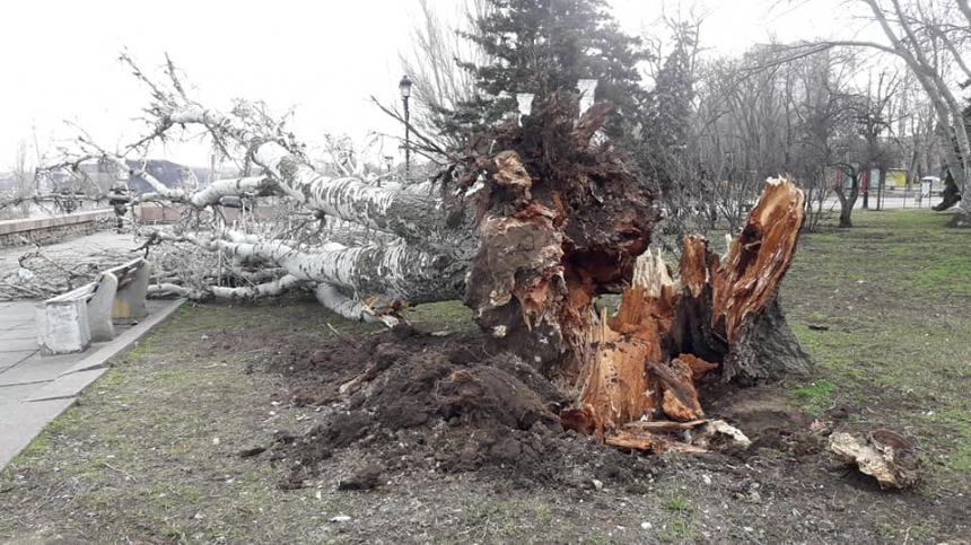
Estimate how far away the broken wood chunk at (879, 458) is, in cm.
280.7
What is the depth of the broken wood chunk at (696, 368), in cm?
412.5
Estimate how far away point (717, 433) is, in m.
3.215
